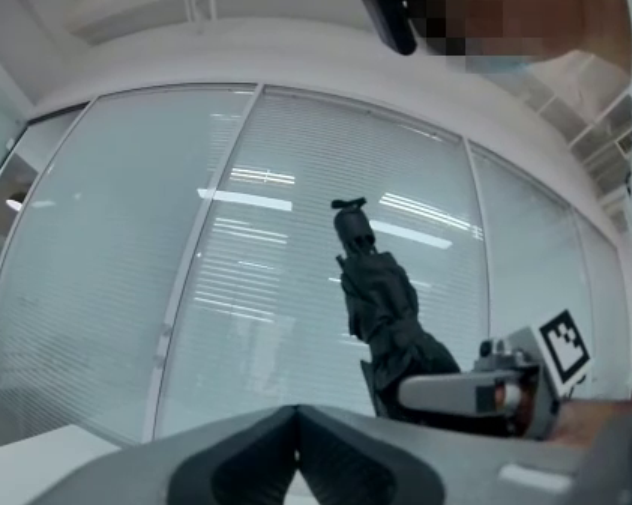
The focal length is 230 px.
- distance camera the point at (146, 353)
[cm] Round it.
- 52 cm
- From this vantage point, how far off is the umbrella at pixel (389, 326)? [cm] Round it.
- 20 cm
- Tell me whether the point at (221, 405) is closer to the camera than the point at (201, 307). (yes/no)
- yes
- Which is closest to the camera between the point at (328, 371) and the point at (322, 184)?
- the point at (328, 371)
- Next, the distance between the umbrella at pixel (389, 326) and the point at (328, 371). [cm] Round it.
- 49 cm
- Estimate how far from the lens the point at (140, 202) is. [cm] Round it.
- 72 cm
- is the camera less than 100 cm away from the point at (275, 346)
(yes/no)
- yes
- Estimate the true distance between the point at (275, 346) and the point at (140, 202). [cm] Round it.
- 74 cm
